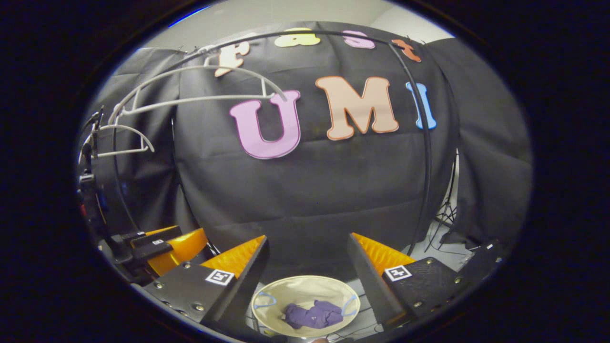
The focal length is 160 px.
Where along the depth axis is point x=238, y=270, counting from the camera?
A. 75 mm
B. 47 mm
A. 75 mm
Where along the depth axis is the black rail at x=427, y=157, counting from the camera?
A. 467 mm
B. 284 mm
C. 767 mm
B. 284 mm
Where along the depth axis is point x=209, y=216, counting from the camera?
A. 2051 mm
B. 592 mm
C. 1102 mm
B. 592 mm
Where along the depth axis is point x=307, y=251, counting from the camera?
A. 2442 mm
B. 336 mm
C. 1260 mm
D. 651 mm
D. 651 mm
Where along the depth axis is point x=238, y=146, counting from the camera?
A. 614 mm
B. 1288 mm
A. 614 mm
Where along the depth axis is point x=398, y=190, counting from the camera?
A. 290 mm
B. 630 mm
B. 630 mm
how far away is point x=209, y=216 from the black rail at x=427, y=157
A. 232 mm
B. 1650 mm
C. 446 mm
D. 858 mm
D. 858 mm
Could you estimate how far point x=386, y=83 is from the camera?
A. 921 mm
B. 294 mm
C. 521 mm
C. 521 mm
